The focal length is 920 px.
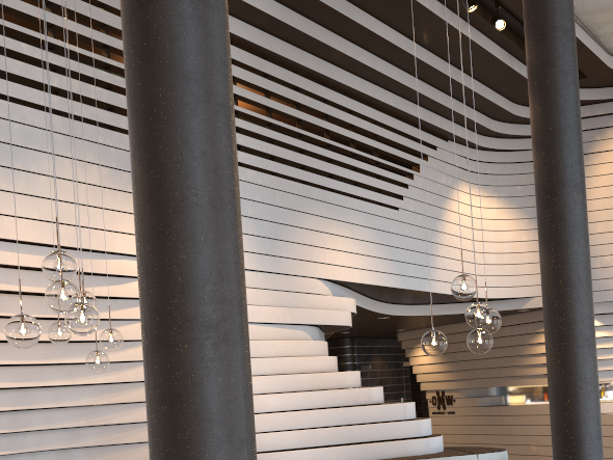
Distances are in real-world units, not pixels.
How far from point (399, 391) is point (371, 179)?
858 cm

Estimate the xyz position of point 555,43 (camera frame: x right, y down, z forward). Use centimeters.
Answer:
(185, -137, 711)

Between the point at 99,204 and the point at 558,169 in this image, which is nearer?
the point at 558,169

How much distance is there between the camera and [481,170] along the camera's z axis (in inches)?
581

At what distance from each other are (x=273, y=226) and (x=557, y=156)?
3.63 m

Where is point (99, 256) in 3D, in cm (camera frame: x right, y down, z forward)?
(-171, 23, 766)

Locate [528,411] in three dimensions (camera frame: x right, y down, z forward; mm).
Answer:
(3982, 3230, 16077)

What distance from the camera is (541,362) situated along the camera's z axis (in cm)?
1560

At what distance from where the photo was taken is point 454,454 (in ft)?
28.4

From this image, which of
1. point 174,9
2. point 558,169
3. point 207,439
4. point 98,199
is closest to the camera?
point 207,439

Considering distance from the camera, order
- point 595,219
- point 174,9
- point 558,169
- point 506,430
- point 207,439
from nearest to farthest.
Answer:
point 207,439, point 174,9, point 558,169, point 595,219, point 506,430

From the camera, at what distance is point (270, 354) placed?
9.16 m

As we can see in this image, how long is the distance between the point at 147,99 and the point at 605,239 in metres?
12.4

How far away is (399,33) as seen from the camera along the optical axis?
11300 mm

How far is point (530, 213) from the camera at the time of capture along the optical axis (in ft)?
48.8

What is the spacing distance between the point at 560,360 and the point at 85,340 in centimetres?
385

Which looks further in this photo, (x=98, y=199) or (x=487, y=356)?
(x=487, y=356)

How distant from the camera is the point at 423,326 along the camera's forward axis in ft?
58.2

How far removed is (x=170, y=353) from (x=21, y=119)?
15.2ft

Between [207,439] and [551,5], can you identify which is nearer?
[207,439]

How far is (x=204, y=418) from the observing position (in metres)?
3.00

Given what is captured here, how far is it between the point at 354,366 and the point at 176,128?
1696 cm

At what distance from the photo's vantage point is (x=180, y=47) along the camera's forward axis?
3.22 meters
